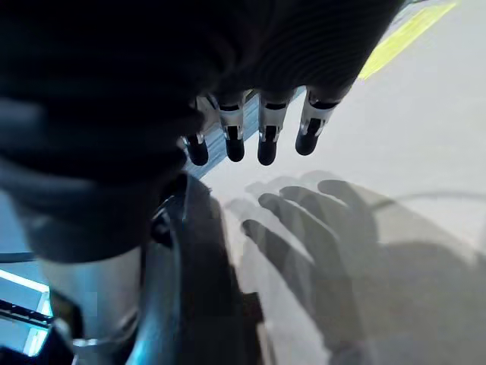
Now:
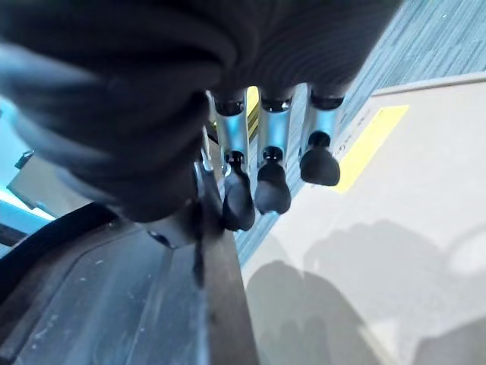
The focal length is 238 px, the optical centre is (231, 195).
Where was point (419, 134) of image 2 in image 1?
out of view
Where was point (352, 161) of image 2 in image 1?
[415, 17]
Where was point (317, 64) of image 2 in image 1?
on the gripper
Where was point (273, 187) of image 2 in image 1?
moved
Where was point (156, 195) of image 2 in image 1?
on the gripper
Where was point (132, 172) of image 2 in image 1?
on the gripper
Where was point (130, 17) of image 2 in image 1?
on the gripper
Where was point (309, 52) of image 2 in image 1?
on the gripper
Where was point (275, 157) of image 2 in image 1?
on the gripper
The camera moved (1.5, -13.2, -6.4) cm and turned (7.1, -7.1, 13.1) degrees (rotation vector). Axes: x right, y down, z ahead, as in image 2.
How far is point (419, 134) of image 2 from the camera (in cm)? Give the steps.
In image 1: out of view, so can't triangulate
Estimated depth ≈ 23.7 cm
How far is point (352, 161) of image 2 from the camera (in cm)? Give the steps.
In image 1: (415, 17)
Lens distortion: small
With the camera's turn undone = (415, 17) rotated by (-7.1, 7.1, -13.1) degrees = (402, 6)
Parallax in y = 6 - 161 = -155 px
Pixels from centre = 6 - 195 = -189 px
Depth = (focal length · move down - pixels from centre · move ahead) / parallax = (238 · (-13.2) - (-189) · (-6.4)) / (-155) = (-3141.6 - 1209.6) / (-155) = -4351.2 / (-155) = 28.1 cm
